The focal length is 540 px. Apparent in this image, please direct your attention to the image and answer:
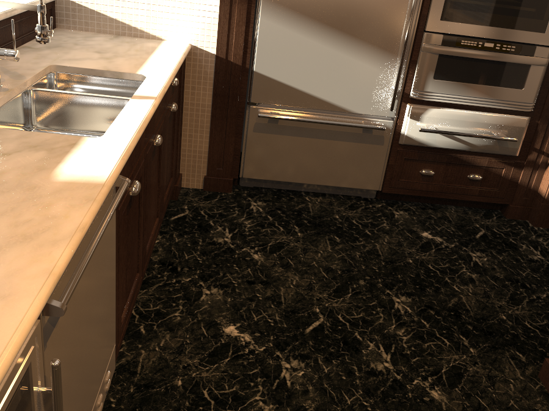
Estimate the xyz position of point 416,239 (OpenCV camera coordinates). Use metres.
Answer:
(0.83, 0.20, 3.16)

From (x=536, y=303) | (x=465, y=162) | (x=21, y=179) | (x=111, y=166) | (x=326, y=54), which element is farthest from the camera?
(x=465, y=162)

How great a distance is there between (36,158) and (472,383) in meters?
1.83

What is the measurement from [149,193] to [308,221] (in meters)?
1.14

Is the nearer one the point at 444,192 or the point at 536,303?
the point at 536,303

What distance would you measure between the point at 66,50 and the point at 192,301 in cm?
133

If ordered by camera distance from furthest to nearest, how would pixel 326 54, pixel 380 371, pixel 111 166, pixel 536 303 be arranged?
1. pixel 326 54
2. pixel 536 303
3. pixel 380 371
4. pixel 111 166

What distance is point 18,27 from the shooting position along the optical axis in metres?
2.47

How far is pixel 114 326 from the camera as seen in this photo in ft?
6.15

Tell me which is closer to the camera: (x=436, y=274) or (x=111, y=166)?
(x=111, y=166)

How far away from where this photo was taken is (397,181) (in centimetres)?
341

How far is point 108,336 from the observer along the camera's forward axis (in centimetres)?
179

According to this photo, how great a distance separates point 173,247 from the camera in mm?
2812

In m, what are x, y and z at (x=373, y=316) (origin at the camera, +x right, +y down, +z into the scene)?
(0.45, 0.51, 2.51)

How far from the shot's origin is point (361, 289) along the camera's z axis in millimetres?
2680

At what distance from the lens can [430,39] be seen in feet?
9.72

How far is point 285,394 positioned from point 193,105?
176 cm

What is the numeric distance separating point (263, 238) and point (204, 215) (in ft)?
1.28

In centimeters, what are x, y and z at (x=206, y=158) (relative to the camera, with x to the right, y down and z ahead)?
(-42, -29, 331)

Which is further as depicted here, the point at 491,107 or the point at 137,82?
the point at 491,107

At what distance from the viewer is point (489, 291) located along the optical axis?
2.79m

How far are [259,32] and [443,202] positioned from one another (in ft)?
5.52

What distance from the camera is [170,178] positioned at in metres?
3.06
